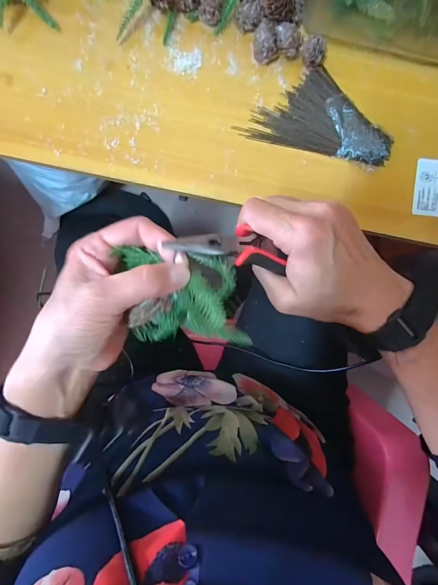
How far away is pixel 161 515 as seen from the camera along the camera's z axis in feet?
0.71

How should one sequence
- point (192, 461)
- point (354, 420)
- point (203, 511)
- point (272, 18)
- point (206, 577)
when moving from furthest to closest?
point (354, 420)
point (272, 18)
point (192, 461)
point (203, 511)
point (206, 577)

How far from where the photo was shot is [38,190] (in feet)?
2.33

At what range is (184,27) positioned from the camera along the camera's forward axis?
0.32m

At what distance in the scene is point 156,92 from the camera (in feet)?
1.05

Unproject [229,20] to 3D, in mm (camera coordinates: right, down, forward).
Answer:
(11, -276, 312)

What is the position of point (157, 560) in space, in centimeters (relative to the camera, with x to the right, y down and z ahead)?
(-3.8, 16.6, 19.0)

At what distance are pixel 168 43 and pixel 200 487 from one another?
16.39 inches

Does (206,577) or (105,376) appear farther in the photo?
(105,376)

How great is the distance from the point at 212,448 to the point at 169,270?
0.17 m

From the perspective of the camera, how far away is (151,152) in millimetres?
322

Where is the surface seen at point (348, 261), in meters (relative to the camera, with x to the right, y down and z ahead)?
(0.087, -0.021, 0.206)

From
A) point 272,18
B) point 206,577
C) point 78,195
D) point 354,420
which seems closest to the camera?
point 206,577

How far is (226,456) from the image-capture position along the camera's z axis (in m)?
0.27

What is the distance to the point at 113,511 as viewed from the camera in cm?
22.5

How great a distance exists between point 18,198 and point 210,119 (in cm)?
83.9

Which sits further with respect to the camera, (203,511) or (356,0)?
(356,0)

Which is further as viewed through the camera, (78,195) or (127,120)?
(78,195)

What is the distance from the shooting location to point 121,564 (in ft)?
0.62

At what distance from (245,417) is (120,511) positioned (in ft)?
0.41

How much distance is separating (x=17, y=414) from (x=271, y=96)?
14.21 inches

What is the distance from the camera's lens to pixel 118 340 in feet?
0.70

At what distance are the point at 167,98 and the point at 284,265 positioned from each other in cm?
23.4
